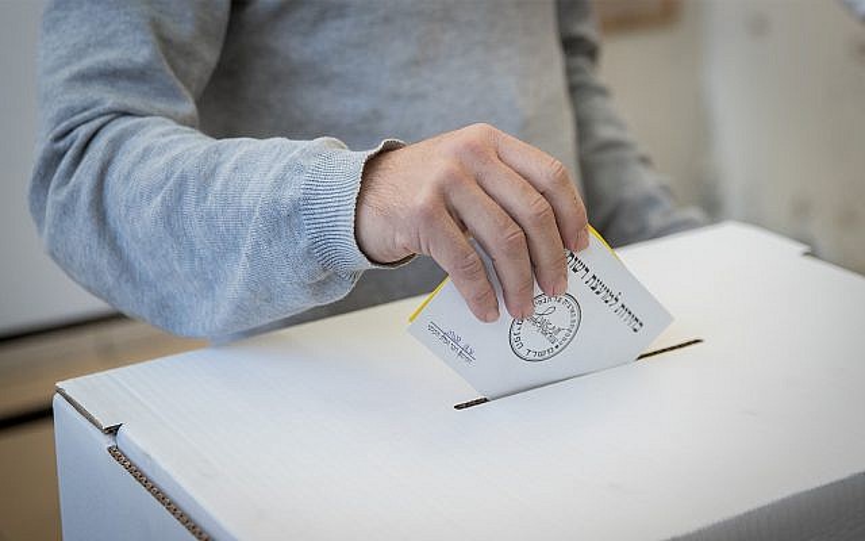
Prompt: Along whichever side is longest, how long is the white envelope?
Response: It measures roughly 0.16 m.

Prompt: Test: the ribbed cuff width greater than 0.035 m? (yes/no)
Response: Yes

